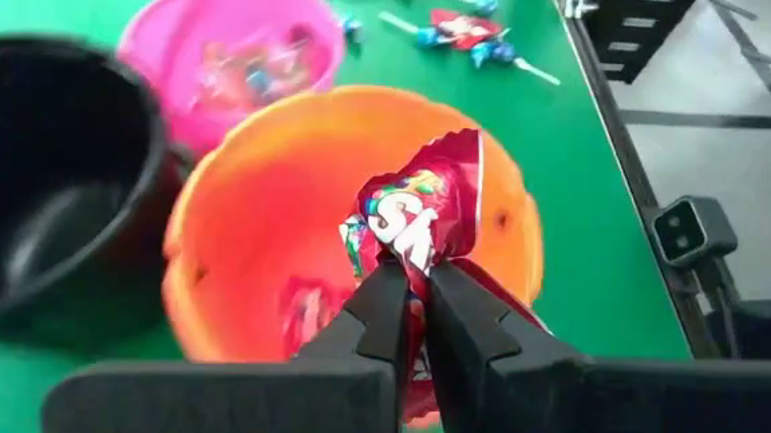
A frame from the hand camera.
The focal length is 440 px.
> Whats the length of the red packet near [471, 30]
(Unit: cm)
7 centimeters
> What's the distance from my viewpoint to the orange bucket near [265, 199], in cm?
27 centimeters
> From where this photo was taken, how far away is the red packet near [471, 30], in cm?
48 centimeters
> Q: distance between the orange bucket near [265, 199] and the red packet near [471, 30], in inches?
13 inches
